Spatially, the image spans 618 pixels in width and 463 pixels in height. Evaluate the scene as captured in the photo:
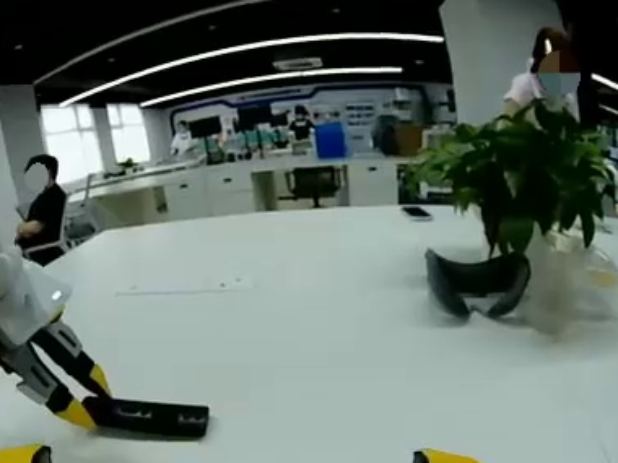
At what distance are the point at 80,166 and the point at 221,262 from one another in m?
4.649

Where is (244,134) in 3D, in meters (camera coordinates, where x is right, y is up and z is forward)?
(-0.904, 1.489, 4.975)

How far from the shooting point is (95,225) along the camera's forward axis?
2501 millimetres

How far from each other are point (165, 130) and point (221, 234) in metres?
5.106

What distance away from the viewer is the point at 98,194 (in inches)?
117.06

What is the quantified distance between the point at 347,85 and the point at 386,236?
5.081m

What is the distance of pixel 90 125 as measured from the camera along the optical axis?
4.349 m

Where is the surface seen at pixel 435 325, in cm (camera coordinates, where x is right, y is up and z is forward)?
(18.6, -12.5, 45.7)

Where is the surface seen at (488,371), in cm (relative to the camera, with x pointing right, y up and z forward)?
(22.9, -15.3, 35.3)

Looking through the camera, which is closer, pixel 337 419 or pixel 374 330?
pixel 337 419

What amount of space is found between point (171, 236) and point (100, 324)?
52.6cm

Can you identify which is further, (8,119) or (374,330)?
(8,119)

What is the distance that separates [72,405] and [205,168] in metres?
2.576

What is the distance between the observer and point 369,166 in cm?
262.6

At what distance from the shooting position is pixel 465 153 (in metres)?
0.536

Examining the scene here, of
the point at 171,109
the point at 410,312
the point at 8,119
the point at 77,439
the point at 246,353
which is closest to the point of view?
the point at 77,439

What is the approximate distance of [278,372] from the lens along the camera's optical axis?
38.0cm

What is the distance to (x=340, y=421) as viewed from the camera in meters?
0.302

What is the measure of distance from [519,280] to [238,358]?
1.381 feet

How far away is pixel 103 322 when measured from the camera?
506 millimetres

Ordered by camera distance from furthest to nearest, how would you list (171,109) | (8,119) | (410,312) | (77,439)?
(171,109)
(8,119)
(410,312)
(77,439)

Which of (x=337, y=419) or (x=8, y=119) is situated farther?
(x=8, y=119)

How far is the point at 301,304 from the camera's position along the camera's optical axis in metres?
0.539
